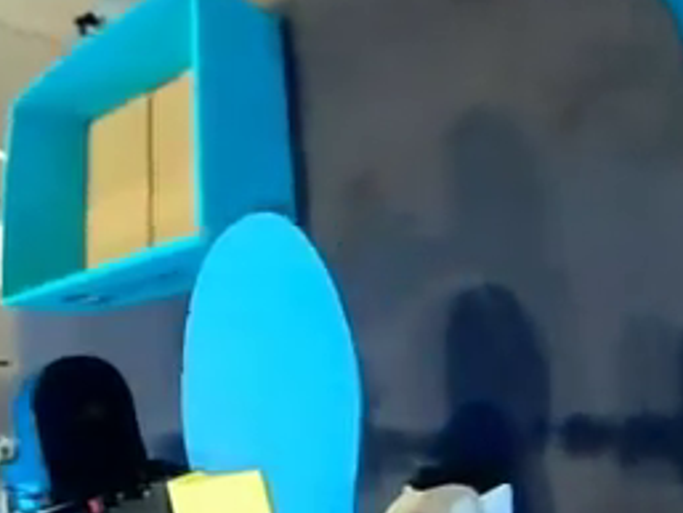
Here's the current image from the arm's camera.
Which is nearer in depth, the spot at pixel (564, 461) or the spot at pixel (35, 384)?
The spot at pixel (35, 384)
What is the depth value of the spot at pixel (70, 397)?
~10.4 inches
Estimate depth: the spot at pixel (243, 256).
~9.5 inches
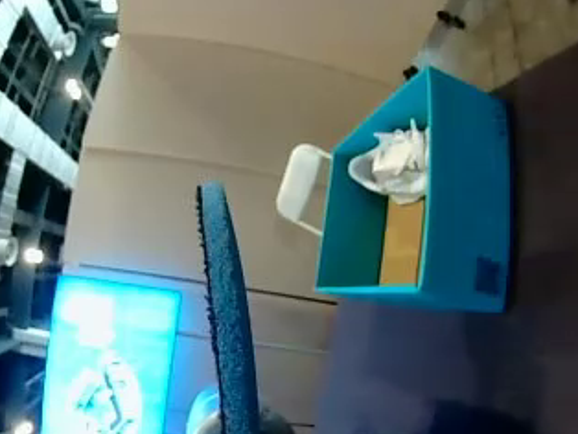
Which is nearer in depth, the spot at pixel (369, 179) or the spot at pixel (207, 19)?
The spot at pixel (369, 179)
What is the depth value of the spot at pixel (558, 320)?
~13.5 inches
Estimate depth: the spot at pixel (560, 203).
~14.9 inches
